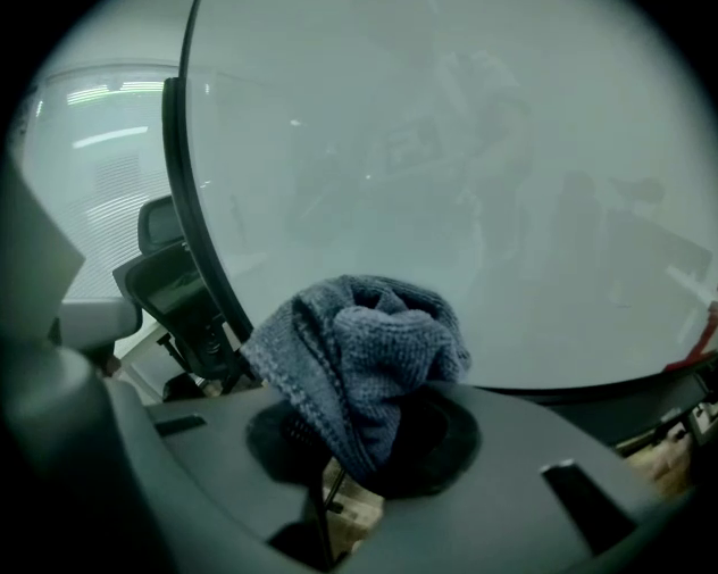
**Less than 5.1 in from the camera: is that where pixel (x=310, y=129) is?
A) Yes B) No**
A)

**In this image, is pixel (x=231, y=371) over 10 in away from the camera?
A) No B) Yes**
B)

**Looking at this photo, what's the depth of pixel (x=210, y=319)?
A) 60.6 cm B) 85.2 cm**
A)

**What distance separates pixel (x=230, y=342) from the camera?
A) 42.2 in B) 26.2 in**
B)

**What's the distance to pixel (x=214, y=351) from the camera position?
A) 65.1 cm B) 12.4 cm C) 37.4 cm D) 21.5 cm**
A)

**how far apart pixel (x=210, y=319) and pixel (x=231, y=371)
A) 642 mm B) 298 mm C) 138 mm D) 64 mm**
B)

